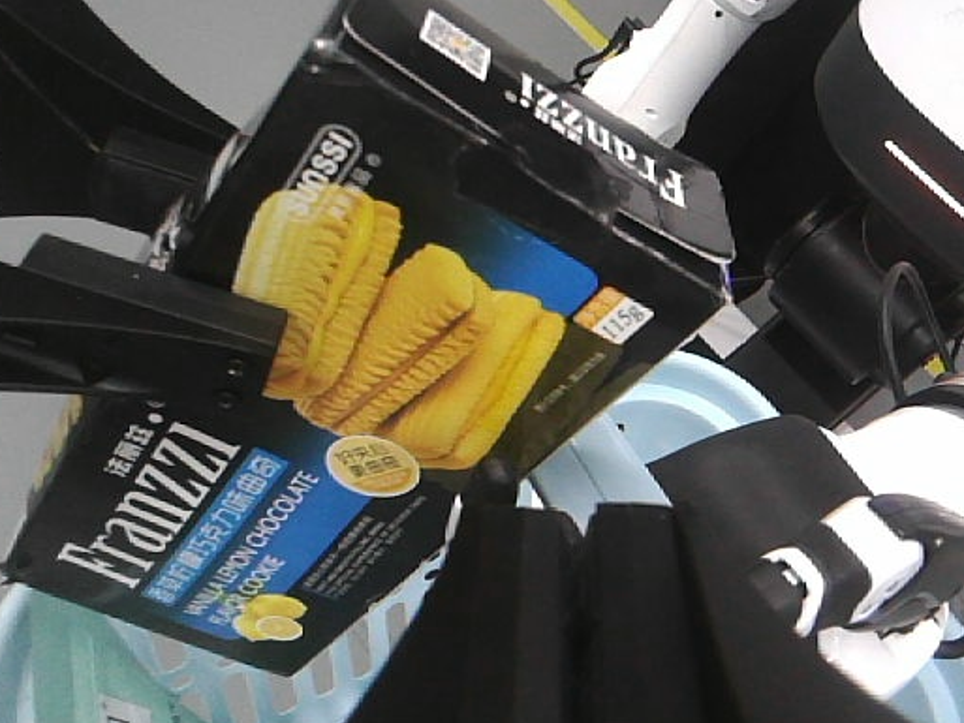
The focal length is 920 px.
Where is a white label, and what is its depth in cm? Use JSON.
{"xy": [442, 36], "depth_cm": 17.5}
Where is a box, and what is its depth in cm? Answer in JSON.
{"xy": [495, 254], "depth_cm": 17.2}
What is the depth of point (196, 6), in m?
1.597
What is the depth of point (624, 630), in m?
0.088
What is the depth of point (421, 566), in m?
0.283
